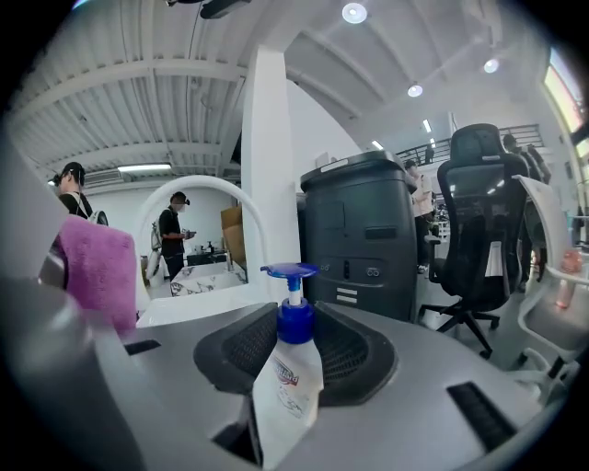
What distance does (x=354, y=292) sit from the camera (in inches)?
22.15

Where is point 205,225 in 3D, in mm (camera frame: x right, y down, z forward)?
(-2269, -225, 3203)

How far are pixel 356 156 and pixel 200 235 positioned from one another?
147.00 inches

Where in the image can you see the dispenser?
[287,387]

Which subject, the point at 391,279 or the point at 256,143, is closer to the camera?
the point at 391,279

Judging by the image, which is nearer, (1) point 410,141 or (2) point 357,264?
(2) point 357,264

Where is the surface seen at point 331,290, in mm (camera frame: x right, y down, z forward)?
(182, 273, 644)

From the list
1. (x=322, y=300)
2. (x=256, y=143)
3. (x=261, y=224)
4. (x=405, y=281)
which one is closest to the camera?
(x=261, y=224)

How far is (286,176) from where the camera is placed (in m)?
0.686

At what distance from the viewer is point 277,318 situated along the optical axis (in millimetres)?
99

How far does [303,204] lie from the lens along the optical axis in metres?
0.779

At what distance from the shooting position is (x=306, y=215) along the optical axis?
2.465 ft

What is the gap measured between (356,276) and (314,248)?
0.827 ft

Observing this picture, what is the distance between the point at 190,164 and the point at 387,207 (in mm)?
3981

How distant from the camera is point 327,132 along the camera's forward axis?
211.8 cm

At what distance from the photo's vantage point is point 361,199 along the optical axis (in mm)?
533

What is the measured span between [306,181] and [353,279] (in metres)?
0.510

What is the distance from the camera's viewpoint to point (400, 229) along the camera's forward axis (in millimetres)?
455
